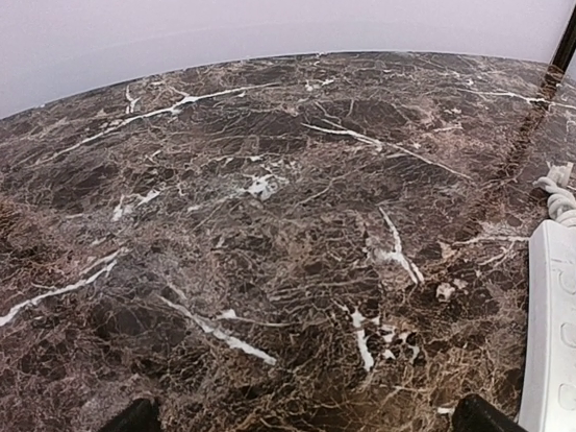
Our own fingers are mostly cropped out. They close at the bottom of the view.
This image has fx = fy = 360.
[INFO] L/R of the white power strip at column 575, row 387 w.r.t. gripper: right
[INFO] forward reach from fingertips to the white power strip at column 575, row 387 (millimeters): 44
